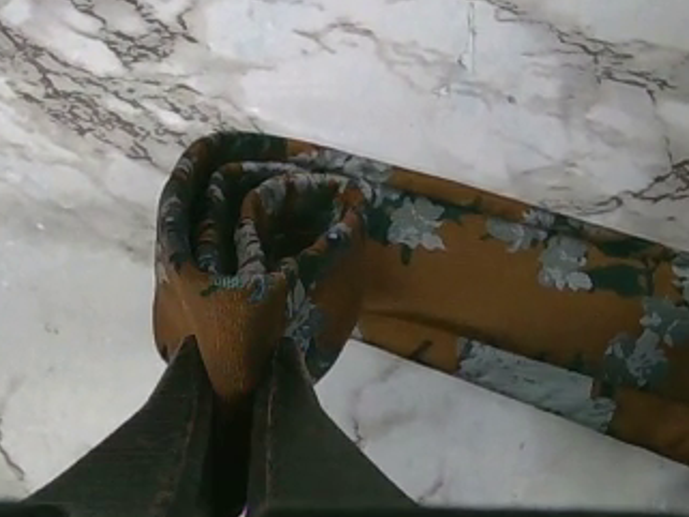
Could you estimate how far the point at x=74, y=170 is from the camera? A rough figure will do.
212 mm
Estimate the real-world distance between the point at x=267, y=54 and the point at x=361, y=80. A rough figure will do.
25 mm
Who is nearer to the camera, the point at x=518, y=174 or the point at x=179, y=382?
the point at x=179, y=382
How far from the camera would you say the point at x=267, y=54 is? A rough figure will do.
214 mm
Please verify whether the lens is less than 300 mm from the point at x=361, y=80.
yes
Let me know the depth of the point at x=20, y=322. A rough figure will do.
214 mm
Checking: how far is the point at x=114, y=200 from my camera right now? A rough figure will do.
214 mm
